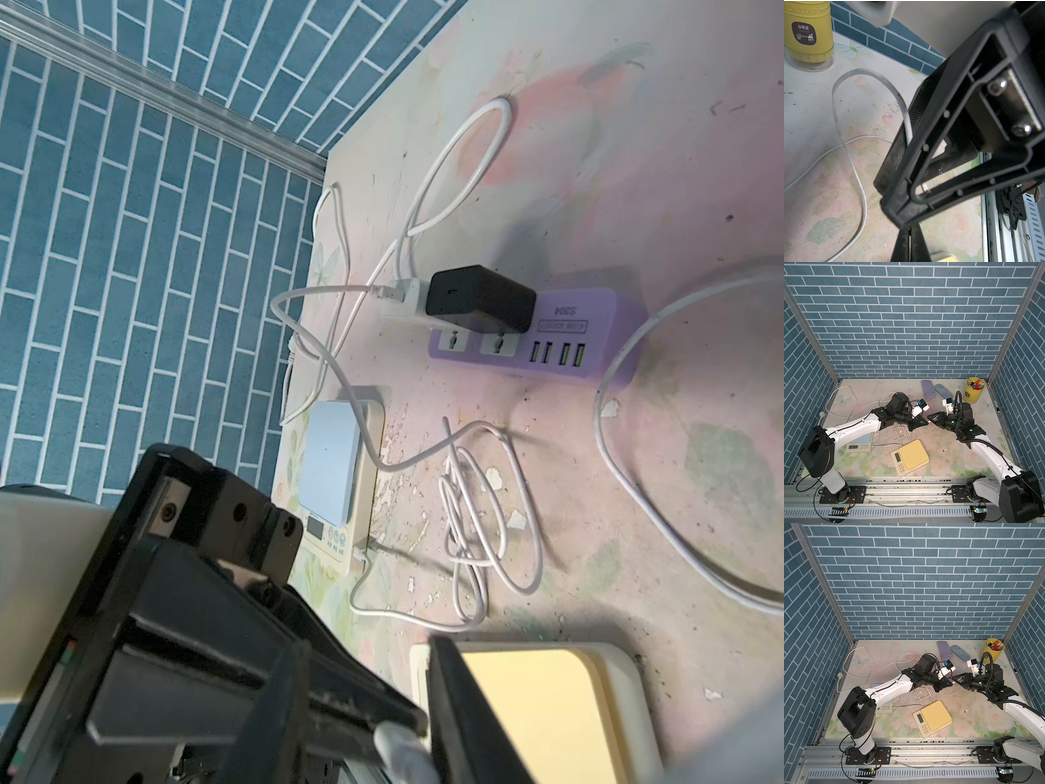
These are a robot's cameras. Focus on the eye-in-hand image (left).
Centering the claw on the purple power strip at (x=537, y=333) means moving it 0.113 m to the right and 0.001 m up.
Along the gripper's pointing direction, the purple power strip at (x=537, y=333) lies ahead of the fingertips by 0.209 m.
